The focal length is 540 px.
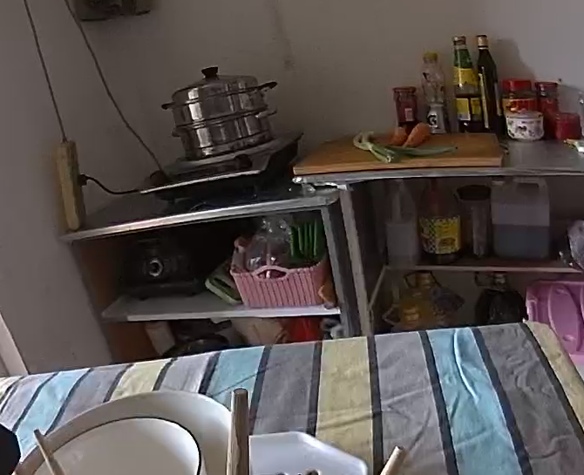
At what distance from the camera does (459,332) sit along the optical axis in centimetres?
48.9

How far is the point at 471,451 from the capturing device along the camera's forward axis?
1.115 ft

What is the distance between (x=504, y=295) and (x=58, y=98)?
4.373ft

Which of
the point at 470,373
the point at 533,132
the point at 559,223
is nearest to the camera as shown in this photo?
the point at 470,373

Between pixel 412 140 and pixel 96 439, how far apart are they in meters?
1.011

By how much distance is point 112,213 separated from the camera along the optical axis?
1386 mm

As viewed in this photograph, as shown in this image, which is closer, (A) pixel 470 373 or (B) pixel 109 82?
(A) pixel 470 373

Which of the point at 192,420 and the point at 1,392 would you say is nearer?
the point at 192,420

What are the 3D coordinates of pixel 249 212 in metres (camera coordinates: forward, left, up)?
(1.160, 0.090, 0.055)

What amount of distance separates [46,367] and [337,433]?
110.1 centimetres

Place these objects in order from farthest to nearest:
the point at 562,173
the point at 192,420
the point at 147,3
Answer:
the point at 147,3, the point at 562,173, the point at 192,420

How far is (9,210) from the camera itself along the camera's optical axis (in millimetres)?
1172

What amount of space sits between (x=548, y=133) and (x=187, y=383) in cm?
114.4

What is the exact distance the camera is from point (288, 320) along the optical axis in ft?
4.988

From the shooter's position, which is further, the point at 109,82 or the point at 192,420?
the point at 109,82

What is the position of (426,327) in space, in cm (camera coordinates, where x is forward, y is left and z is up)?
(137.3, -35.7, -22.5)

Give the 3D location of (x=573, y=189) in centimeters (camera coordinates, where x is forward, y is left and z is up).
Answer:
(133.8, -77.3, 16.9)

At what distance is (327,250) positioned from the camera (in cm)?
123.8

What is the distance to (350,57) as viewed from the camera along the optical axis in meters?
1.445

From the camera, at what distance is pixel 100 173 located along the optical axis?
58.43 inches

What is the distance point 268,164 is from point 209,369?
733 mm

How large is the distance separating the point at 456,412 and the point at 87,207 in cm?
124.6

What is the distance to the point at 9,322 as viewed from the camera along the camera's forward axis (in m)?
1.148
